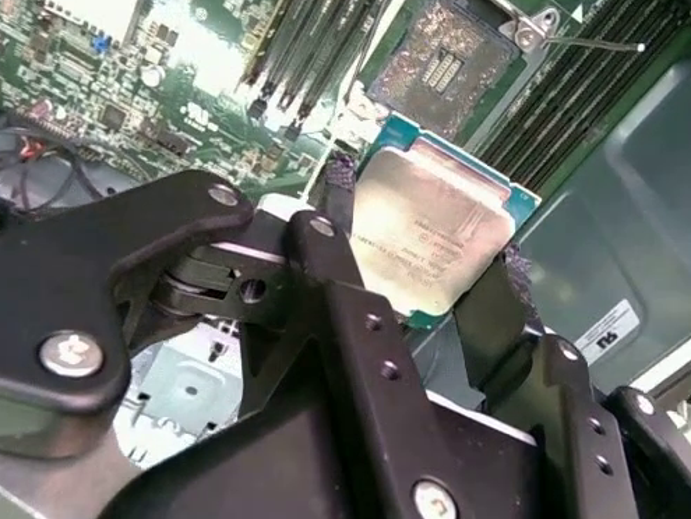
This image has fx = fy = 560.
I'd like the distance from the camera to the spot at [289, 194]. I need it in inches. 12.5 inches
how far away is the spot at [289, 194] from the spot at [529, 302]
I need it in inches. 8.0 inches
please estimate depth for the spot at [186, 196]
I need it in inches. 3.9 inches
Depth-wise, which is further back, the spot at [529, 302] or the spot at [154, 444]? the spot at [154, 444]
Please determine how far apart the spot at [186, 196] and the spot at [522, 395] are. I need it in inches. 3.0 inches
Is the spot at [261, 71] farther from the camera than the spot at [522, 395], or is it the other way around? the spot at [261, 71]
